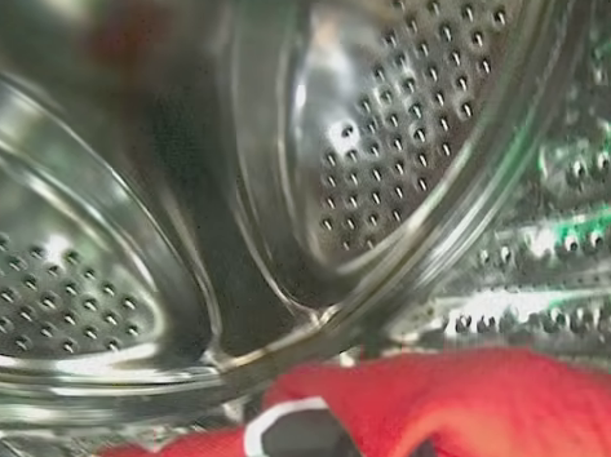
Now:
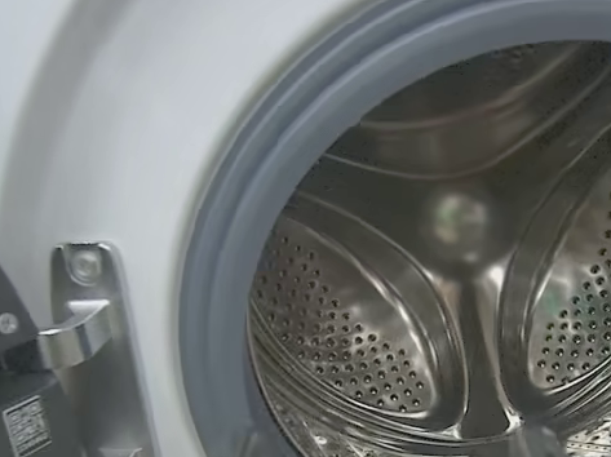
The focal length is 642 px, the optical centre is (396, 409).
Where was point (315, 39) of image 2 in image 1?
out of view
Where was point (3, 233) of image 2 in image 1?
out of view
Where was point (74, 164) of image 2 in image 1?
out of view
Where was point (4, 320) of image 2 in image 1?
out of view
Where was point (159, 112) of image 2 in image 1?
out of view
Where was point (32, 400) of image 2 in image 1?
out of view
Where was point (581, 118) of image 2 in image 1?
out of view
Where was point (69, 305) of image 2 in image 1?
out of view
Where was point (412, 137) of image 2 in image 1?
out of view
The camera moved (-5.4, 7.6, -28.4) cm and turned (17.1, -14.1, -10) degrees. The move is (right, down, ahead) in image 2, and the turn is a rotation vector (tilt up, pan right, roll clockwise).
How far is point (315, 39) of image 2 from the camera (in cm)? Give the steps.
In image 1: out of view, so can't triangulate
Estimated depth ≈ 24.7 cm
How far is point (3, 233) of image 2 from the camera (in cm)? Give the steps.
In image 1: out of view, so can't triangulate
Estimated depth ≈ 26.5 cm
